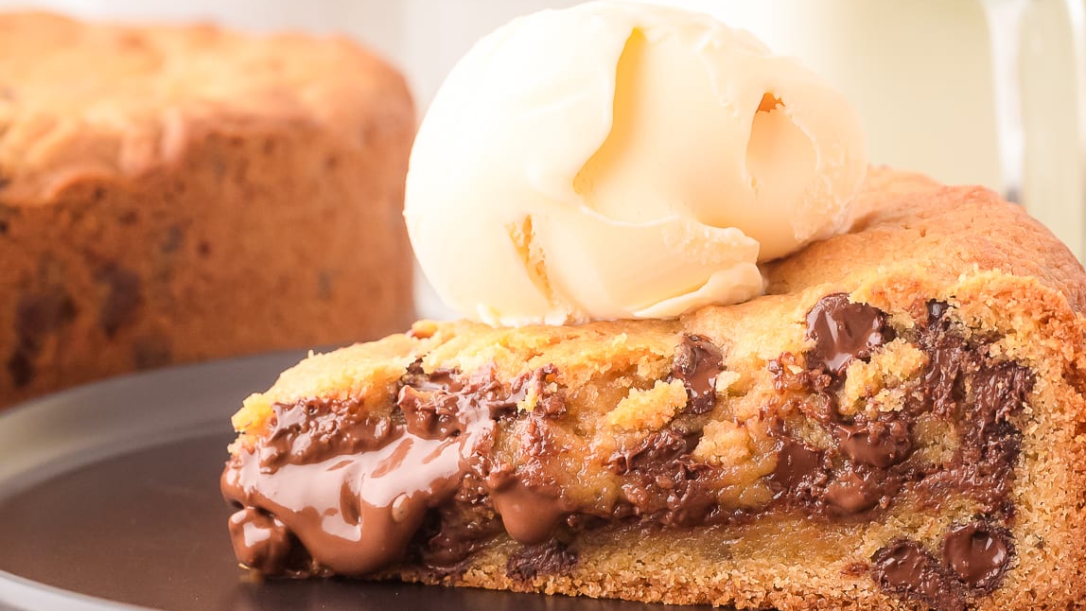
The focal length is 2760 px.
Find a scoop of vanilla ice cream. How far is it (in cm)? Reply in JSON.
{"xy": [623, 165], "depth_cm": 33.6}
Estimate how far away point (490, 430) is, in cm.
33.1
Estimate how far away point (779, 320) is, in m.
0.329
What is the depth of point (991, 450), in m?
0.324
